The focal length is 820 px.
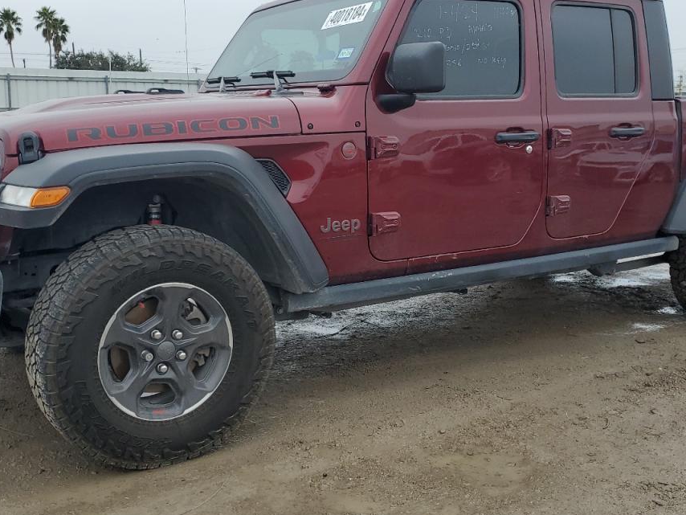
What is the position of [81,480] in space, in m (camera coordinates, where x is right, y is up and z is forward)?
(-0.98, -0.84, 3.10)

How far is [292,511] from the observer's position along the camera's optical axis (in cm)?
282

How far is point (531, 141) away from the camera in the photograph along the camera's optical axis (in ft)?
13.5

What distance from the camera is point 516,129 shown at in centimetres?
405

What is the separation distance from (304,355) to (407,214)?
4.22 ft

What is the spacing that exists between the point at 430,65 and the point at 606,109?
148 cm

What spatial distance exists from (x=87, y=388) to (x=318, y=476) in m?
0.91

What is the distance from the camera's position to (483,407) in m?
3.77

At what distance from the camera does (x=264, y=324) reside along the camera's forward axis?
331 centimetres

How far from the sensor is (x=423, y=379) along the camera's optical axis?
4188 mm

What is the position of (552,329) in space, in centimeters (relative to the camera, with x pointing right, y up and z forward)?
(132, -45, 514)

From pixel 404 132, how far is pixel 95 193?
1.37 meters

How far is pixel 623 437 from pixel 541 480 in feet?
1.93

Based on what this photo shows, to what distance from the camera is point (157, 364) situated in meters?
3.14

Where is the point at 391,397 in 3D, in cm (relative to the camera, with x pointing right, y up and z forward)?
(23, -67, 393)

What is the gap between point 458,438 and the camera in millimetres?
3412

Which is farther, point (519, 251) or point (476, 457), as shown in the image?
point (519, 251)

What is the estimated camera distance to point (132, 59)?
1432 inches

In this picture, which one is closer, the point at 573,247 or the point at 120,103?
the point at 120,103

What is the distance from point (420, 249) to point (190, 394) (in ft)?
4.23

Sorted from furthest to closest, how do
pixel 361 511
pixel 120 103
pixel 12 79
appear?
pixel 12 79 → pixel 120 103 → pixel 361 511

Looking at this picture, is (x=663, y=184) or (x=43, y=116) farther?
(x=663, y=184)

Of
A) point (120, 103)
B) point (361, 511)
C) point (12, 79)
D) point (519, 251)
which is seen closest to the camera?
point (361, 511)
